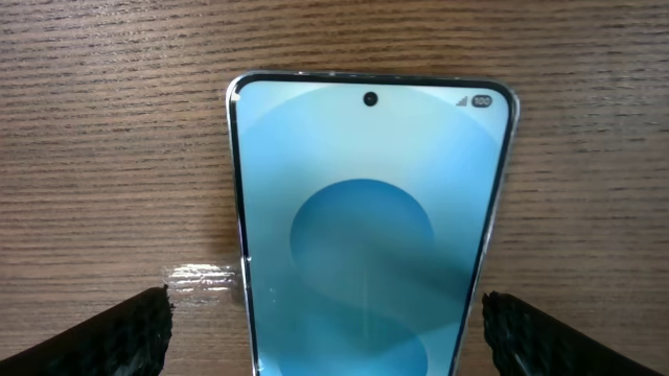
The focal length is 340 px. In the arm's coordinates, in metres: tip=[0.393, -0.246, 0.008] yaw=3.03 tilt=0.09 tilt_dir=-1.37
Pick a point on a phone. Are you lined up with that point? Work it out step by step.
Phone: pixel (372, 209)
Where the gripper would land: (332, 282)
Gap right in the image ≈ 0.011 m
Gap up in the image ≈ 0.025 m
Image right, in the arm's axes = (cos(yaw), sin(yaw)) = (cos(3.03), sin(3.03)) = (-0.994, 0.111)
Image up, in the arm's axes = (-sin(yaw), cos(yaw)) = (-0.111, -0.994)
Move = gap right · image right + gap up · image up = 0.011 · (-0.994, 0.111) + 0.025 · (-0.111, -0.994) = (-0.014, -0.024) m
New position = tip + move = (0.393, -0.246) + (-0.014, -0.024) = (0.379, -0.270) m
Length of the move = √((-0.014)² + (-0.024)²) = 0.028 m
Lined up (within 0.02 m)? 0.028 ≥ 0.02, so no
